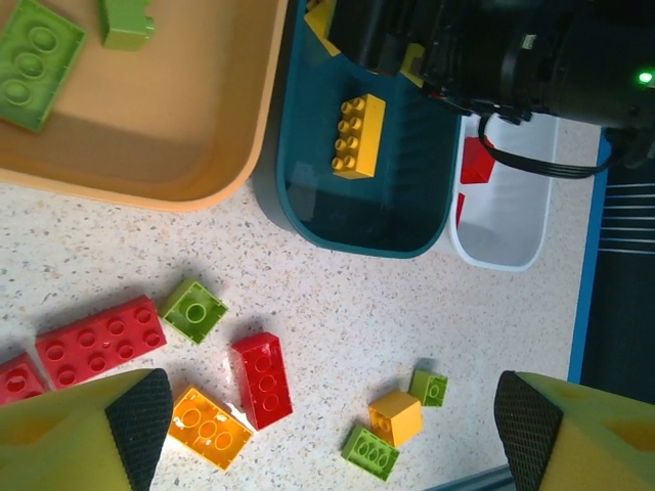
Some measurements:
Which is farther from the tips of the gripper's fingers, the yellow-orange lego near (362, 113) or the red lego near (85, 348)?
Answer:
The yellow-orange lego.
Pretend the robot grabs the green brick near (364, 450) and brings it to the red lego near (85, 348). Does the gripper carry it left or right in the frame?
Answer:
Left.
To get the red lego near (85, 348) to the green brick near (364, 450), which way does it have to go in the frame: down or up?
Answer:
Down.
would the red lego near (85, 348) travel farther from the camera or closer to it on its way to the green brick near (364, 450)?
Answer:
Farther.
